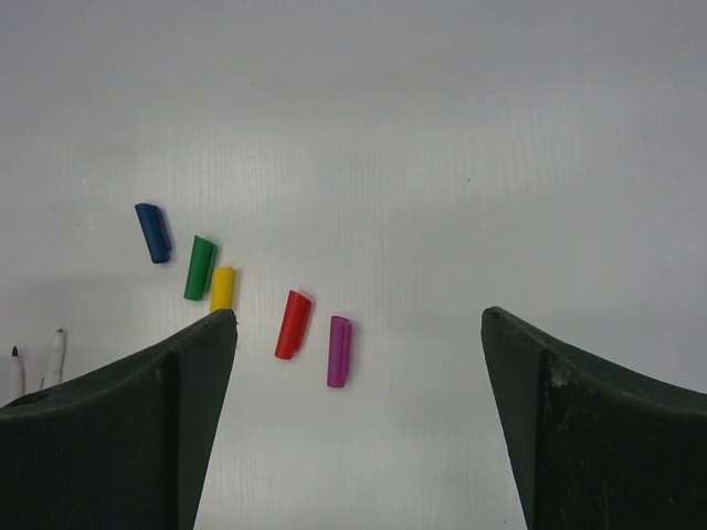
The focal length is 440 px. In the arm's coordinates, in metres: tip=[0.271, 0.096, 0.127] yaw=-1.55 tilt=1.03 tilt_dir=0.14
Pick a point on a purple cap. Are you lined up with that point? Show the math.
Purple cap: pixel (339, 339)
Spot straight below the gripper: (396, 321)
Gap right in the picture: about -0.032 m
Gap up in the picture: about -0.011 m
Picture right, in the arm's axes = (cos(yaw), sin(yaw)) = (cos(-1.55), sin(-1.55)) = (0.021, -1.000)
Picture up, in the arm's axes = (-sin(yaw), cos(yaw)) = (1.000, 0.021)
Move = gap right * picture right + gap up * picture up = -0.032 * (0.021, -1.000) + (-0.011) * (1.000, 0.021) = (-0.012, 0.032) m
Goal = tip + move = (0.271, 0.096) + (-0.012, 0.032) = (0.259, 0.128) m
Distance to move = sqrt((-0.012)^2 + 0.032^2) = 0.034 m
Lined up (within 0.02 m)? 0.034 >= 0.02, so no
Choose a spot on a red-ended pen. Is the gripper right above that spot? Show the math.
Red-ended pen: pixel (295, 319)
Spot straight below the gripper: (396, 321)
Gap right in the picture: about -0.060 m
Gap up in the picture: about 0.000 m
Picture right, in the arm's axes = (cos(yaw), sin(yaw)) = (cos(-1.55), sin(-1.55)) = (0.021, -1.000)
Picture up, in the arm's axes = (-sin(yaw), cos(yaw)) = (1.000, 0.021)
Move = gap right * picture right + gap up * picture up = -0.060 * (0.021, -1.000) + 0.000 * (1.000, 0.021) = (-0.001, 0.060) m
Goal = tip + move = (0.271, 0.096) + (-0.001, 0.060) = (0.270, 0.156) m
Distance to move = sqrt((-0.001)^2 + 0.060^2) = 0.060 m
Lined up (within 0.02 m)? 0.060 >= 0.02, so no
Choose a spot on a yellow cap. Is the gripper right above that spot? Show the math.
Yellow cap: pixel (224, 275)
Spot straight below the gripper: (396, 321)
Gap right in the picture: about -0.106 m
Gap up in the picture: about 0.028 m
Picture right, in the arm's axes = (cos(yaw), sin(yaw)) = (cos(-1.55), sin(-1.55)) = (0.021, -1.000)
Picture up, in the arm's axes = (-sin(yaw), cos(yaw)) = (1.000, 0.021)
Move = gap right * picture right + gap up * picture up = -0.106 * (0.021, -1.000) + 0.028 * (1.000, 0.021) = (0.026, 0.107) m
Goal = tip + move = (0.271, 0.096) + (0.026, 0.107) = (0.297, 0.203) m
Distance to move = sqrt(0.026^2 + 0.107^2) = 0.110 m
Lined up (within 0.02 m)? 0.110 >= 0.02, so no
